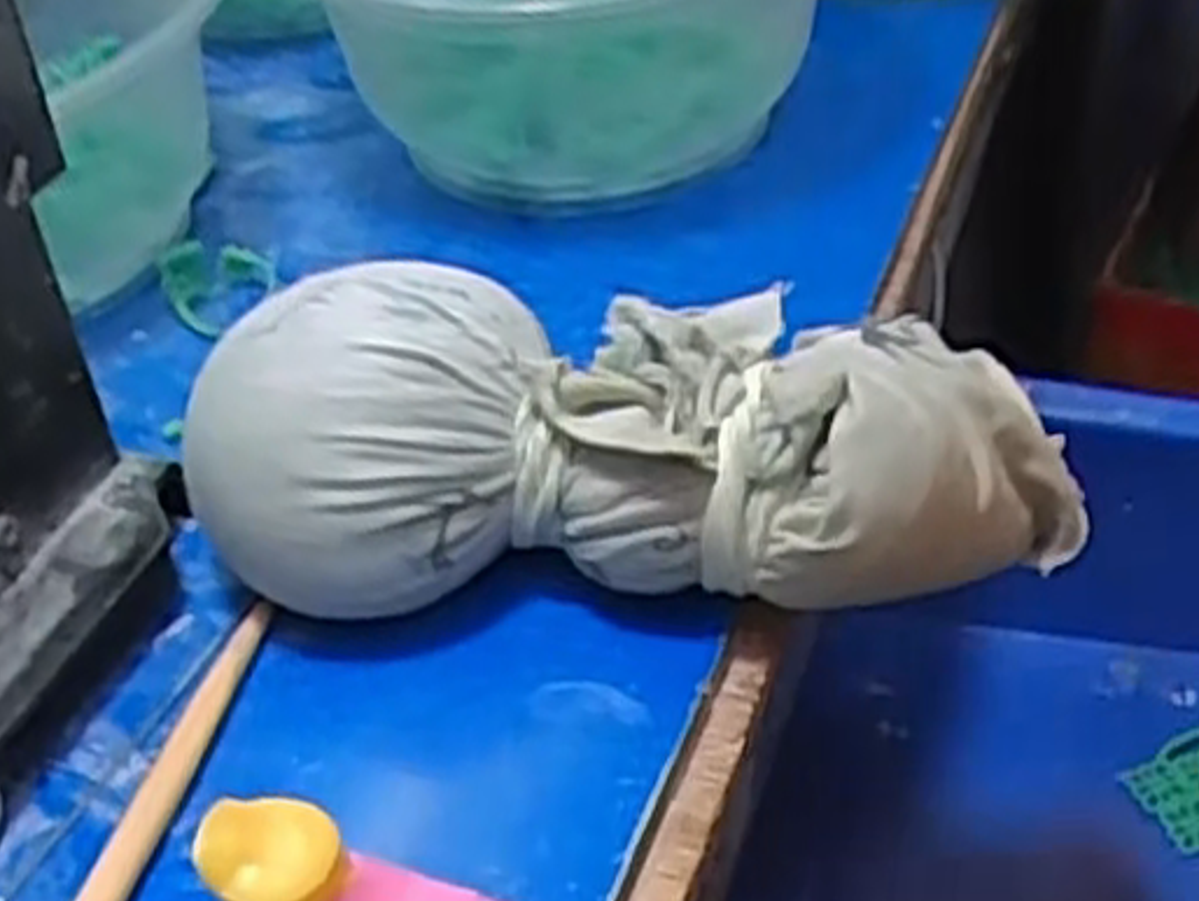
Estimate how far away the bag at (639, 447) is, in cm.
26.8
